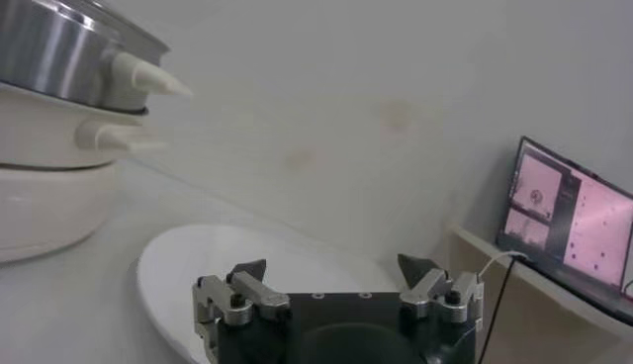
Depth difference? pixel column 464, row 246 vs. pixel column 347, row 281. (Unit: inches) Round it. 7 in.
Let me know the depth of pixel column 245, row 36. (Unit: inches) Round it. 25 in.
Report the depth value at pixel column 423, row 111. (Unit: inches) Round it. 28 in.
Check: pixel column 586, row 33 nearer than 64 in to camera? Yep.
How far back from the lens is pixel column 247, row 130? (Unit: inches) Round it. 27 in.
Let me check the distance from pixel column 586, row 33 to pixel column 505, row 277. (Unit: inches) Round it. 24 in.
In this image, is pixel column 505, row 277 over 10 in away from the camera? Yep.
